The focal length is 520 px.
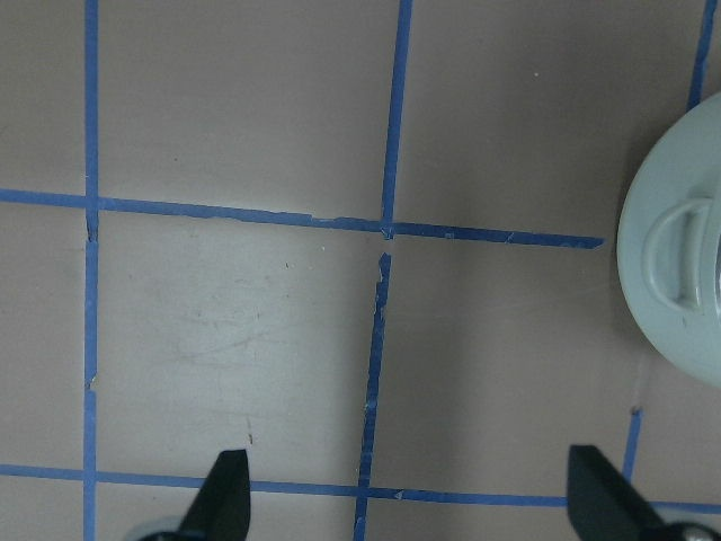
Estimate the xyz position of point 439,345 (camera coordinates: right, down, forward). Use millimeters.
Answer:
(66, 63, 449)

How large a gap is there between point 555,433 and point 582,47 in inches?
12.83

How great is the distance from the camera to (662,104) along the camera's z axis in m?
0.424

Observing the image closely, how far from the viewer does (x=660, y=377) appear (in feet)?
1.513

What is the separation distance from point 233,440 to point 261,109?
0.917ft

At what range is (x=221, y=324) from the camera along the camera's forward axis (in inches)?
17.25

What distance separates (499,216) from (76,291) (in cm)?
35.4

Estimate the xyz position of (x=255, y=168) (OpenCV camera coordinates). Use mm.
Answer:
(-87, -83, 419)

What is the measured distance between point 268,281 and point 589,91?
11.90 inches

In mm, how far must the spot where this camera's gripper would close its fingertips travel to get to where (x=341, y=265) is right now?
283

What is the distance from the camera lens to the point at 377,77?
0.411 meters

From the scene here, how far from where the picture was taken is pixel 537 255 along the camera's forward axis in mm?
439

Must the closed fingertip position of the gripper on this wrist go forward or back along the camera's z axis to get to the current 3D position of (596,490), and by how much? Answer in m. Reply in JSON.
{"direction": "back", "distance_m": 0.034}

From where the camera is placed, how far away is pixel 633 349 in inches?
17.95

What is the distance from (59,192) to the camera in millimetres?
416

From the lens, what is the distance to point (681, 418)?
46.8 centimetres

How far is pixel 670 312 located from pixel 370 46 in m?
0.297

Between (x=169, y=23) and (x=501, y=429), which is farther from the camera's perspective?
(x=501, y=429)

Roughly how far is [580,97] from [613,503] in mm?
378

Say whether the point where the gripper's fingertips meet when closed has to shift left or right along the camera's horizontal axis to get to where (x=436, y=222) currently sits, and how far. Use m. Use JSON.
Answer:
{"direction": "right", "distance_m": 0.048}

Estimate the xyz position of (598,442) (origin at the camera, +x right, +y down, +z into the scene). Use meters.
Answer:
(0.211, 0.153, 0.469)

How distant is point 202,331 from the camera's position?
0.439 m

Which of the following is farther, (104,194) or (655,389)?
(655,389)

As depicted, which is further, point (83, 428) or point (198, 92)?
point (83, 428)

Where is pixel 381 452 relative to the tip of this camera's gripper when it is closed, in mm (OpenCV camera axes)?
(3, 102, 302)
